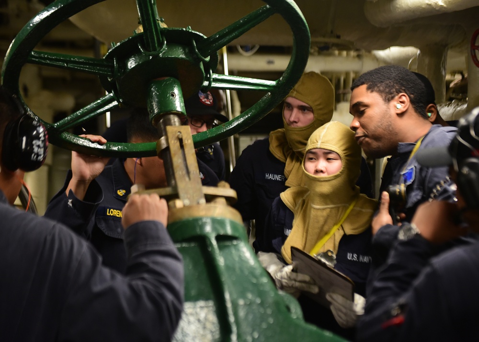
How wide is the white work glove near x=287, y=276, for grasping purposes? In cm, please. 9.6 cm
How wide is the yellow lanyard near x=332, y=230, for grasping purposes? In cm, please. 1.5 cm
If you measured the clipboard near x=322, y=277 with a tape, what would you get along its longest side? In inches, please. 10.1 in
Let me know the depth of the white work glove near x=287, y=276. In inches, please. 108.0 in
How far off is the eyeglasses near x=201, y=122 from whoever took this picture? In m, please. 3.565 m
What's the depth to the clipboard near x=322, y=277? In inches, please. 102.1 in
